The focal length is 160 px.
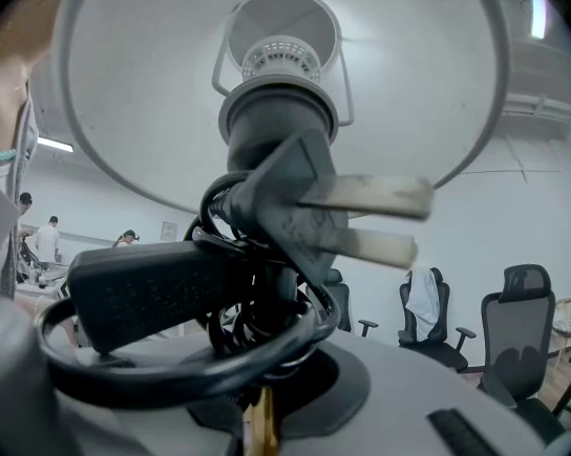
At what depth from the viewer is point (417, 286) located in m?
1.164

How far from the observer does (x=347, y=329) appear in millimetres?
1446

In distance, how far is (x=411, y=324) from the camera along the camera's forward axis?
1056 millimetres

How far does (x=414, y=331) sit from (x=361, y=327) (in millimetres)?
561

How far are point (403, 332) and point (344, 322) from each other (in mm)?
646

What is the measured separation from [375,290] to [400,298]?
27.4 cm

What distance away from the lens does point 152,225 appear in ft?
11.907

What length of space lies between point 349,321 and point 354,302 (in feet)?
0.721

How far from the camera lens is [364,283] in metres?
1.585

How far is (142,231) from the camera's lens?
11.064ft

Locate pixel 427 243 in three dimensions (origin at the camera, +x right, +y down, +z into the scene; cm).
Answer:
(144.0, 12.8, 129.6)

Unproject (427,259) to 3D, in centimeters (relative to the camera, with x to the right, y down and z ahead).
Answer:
(142.0, 28.1, 125.9)

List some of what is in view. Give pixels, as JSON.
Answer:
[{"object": "plug", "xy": [154, 290]}]

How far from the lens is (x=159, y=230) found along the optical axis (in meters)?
3.775

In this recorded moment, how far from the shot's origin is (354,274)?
1686 mm
